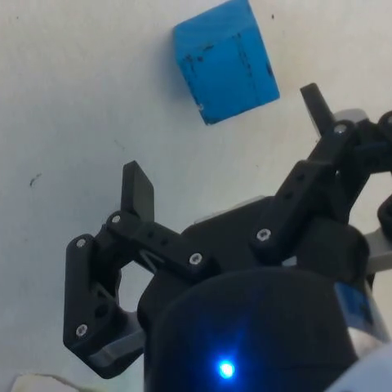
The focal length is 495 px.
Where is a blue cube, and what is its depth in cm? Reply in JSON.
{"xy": [227, 59], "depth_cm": 28.6}
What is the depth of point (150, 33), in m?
0.329
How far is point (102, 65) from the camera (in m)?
0.342
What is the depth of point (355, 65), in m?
0.344
